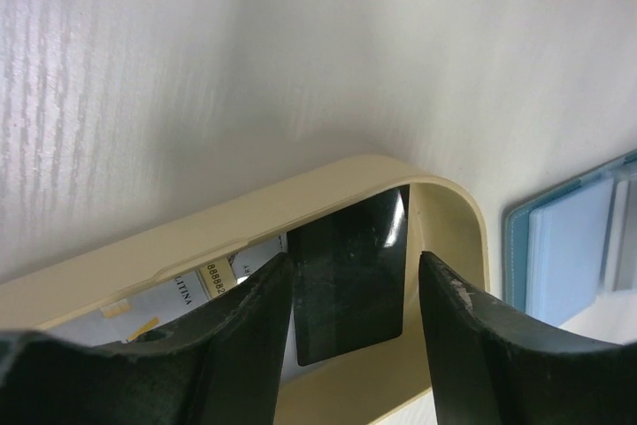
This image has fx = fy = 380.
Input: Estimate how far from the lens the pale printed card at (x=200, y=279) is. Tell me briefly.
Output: Approximately 5.5 inches.
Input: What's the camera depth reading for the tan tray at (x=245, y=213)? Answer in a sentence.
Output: Its depth is about 5.0 inches.
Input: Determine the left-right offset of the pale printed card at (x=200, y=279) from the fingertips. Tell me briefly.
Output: Approximately 2.2 inches left.
